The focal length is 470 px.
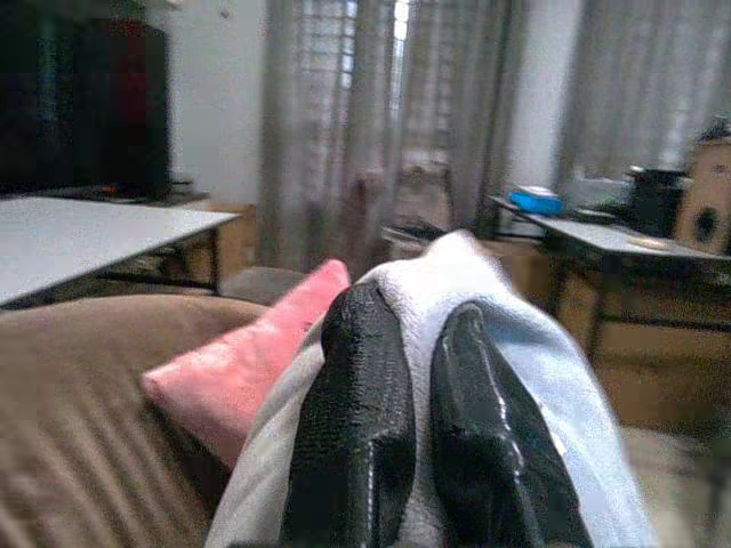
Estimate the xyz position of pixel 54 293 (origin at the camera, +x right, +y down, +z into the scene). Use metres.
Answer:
(-0.506, 0.031, 0.750)

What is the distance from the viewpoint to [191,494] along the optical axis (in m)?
0.63

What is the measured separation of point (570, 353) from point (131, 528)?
618 mm

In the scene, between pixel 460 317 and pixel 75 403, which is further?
pixel 75 403

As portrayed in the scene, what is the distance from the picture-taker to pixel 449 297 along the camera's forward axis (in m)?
0.09

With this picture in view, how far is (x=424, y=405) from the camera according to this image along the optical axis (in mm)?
70

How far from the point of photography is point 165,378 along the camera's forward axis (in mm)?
550

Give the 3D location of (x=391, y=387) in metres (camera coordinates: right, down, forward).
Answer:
(0.003, 0.016, 0.065)

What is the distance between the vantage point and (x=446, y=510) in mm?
64

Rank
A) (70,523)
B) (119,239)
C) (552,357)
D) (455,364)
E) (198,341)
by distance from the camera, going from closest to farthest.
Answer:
1. (455,364)
2. (552,357)
3. (70,523)
4. (198,341)
5. (119,239)

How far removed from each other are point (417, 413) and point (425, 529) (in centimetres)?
1.5

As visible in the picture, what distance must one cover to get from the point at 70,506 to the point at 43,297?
370 mm

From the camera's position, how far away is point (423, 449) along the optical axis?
0.219 ft

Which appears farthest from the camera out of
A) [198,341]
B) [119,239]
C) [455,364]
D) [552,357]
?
[119,239]

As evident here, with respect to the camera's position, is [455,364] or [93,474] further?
[93,474]

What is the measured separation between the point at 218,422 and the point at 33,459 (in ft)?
0.60

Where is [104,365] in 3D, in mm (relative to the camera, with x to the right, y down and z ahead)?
(-335, 116, 591)

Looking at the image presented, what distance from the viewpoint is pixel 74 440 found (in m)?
0.53

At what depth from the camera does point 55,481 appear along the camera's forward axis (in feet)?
1.62

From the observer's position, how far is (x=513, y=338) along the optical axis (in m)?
0.10

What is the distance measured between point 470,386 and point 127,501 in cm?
62.8

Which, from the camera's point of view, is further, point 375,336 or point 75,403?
point 75,403
